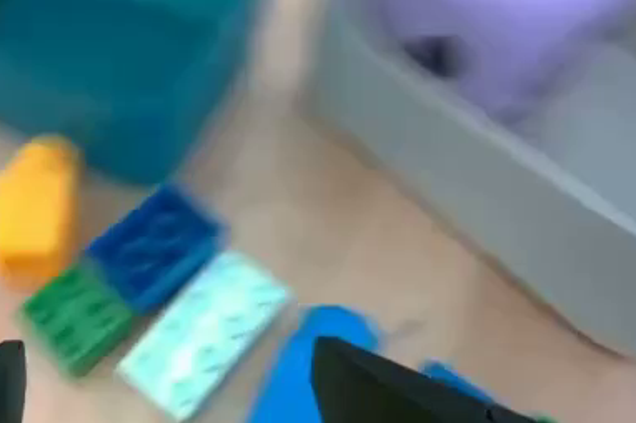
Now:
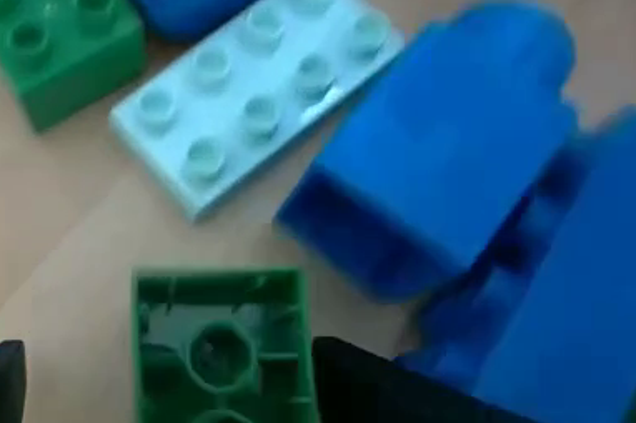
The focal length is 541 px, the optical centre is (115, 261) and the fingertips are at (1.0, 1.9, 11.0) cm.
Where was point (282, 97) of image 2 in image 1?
[219, 340]
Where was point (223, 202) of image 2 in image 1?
[197, 409]
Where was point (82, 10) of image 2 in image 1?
[90, 315]
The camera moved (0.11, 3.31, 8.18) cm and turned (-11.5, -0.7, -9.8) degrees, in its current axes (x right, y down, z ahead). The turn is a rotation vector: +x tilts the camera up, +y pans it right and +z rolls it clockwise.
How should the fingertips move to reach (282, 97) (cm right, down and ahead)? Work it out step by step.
Match in image 1: (219, 340)
Lens distortion: small
Without the rotation = (219, 340) rotated by (11.5, 0.7, 9.8) degrees = (219, 248)
Disparity in y = 248 - 97 = 151 px
Pixels from centre = 248 - 261 = -13 px
Depth = (focal length * move down - pixels from centre * move ahead) / disparity = (541 * 3.31 - (-13) * 8.18) / 151 = (1790.71 - (-106.34)) / 151 = 1897.05 / 151 = 12.6 cm
Right of the camera = (x - centre x) * depth / focal length = (282 - 115) * 12.6 / 541 = 3.9 cm
Down from the camera = (y - centre y) * depth / focal length = (97 - 261) * 12.6 / 541 = -3.8 cm
Offset = (right, down, depth) - fingertips = (3.9, -3.8, 12.6) - (1.0, 1.9, 11.0) = (2.9, -5.7, 1.6) cm
If I closed now, would that point be between the fingertips? no
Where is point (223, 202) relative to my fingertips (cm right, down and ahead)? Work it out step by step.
Match in image 1: (197, 409)
Lens distortion: small
Without the rotation = (197, 409) rotated by (11.5, 0.7, 9.8) degrees = (184, 309)
Disparity in y = 309 - 202 = 107 px
Pixels from centre = 309 - 261 = 48 px
Depth = (focal length * move down - pixels from centre * move ahead) / disparity = (541 * 3.31 - 48 * 8.18) / 107 = (1790.71 - 392.64) / 107 = 1398.07 / 107 = 13.1 cm
Right of the camera = (x - centre x) * depth / focal length = (223 - 115) * 13.1 / 541 = 2.6 cm
Down from the camera = (y - centre y) * depth / focal length = (202 - 261) * 13.1 / 541 = -1.4 cm
Offset = (right, down, depth) - fingertips = (2.6, -1.4, 13.1) - (1.0, 1.9, 11.0) = (1.6, -3.3, 2.1) cm
If I closed now, would that point be between the fingertips? no
